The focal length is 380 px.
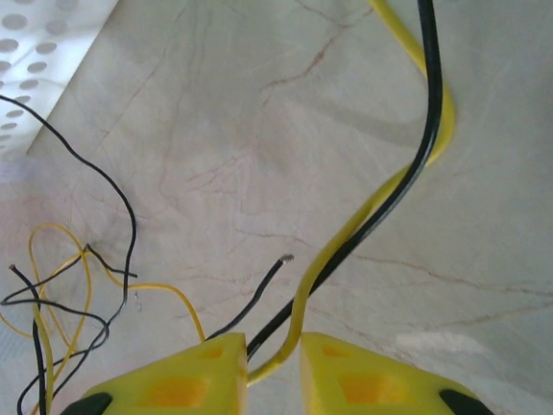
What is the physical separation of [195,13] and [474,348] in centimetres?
13.9

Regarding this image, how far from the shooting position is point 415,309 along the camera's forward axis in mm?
106

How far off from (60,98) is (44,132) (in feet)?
0.118

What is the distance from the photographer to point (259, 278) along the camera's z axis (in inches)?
5.55

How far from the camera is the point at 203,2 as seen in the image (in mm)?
133

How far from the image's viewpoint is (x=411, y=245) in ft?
0.338

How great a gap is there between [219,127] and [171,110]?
0.029 m

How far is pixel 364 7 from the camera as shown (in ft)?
0.324

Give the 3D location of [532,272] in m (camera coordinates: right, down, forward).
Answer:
(0.058, 0.015, 0.087)

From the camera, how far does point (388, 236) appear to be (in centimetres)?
10.7

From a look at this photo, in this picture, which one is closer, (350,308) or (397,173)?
(397,173)

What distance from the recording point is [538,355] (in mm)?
89

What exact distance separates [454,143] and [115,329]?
0.703 feet

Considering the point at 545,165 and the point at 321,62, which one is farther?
the point at 321,62

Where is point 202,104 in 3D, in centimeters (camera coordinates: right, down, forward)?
(-2.8, -3.9, 14.3)

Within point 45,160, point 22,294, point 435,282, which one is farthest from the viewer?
point 22,294

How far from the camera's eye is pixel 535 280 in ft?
0.284
